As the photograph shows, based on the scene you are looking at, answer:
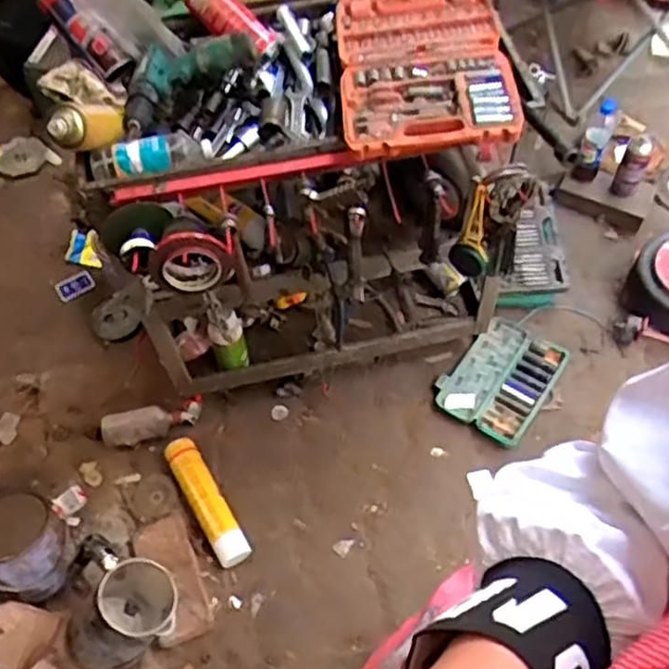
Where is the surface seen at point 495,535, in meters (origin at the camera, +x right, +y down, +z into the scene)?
(0.073, 0.091, 0.331)

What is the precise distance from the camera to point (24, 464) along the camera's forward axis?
1.591 m

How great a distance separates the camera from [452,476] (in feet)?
5.028

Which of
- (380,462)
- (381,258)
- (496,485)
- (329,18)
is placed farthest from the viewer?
(380,462)

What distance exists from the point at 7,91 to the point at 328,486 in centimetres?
139.2

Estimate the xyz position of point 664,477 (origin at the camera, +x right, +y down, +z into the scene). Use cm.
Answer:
(14.4, 6.3, 31.6)

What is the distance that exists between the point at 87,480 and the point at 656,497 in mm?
1445

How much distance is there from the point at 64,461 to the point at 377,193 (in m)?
0.888

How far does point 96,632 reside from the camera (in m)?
1.249

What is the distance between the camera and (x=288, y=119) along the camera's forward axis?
1.092 meters

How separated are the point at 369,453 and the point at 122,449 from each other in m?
0.528

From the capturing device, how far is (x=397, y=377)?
1613 millimetres

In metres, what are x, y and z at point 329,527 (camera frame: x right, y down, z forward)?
(-0.010, 0.405, 1.529)

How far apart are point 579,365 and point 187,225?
39.95 inches

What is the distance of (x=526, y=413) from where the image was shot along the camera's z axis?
1593 millimetres

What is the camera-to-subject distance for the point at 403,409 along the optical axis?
159.6 cm

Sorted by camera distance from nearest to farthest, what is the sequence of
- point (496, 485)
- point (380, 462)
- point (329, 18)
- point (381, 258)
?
point (496, 485) < point (329, 18) < point (381, 258) < point (380, 462)

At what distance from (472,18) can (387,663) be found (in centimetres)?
84.6

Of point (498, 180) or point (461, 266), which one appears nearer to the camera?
point (498, 180)

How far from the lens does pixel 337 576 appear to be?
1.473 m

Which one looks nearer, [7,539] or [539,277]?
[7,539]

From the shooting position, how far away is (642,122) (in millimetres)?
1813

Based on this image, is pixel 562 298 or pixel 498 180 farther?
pixel 562 298
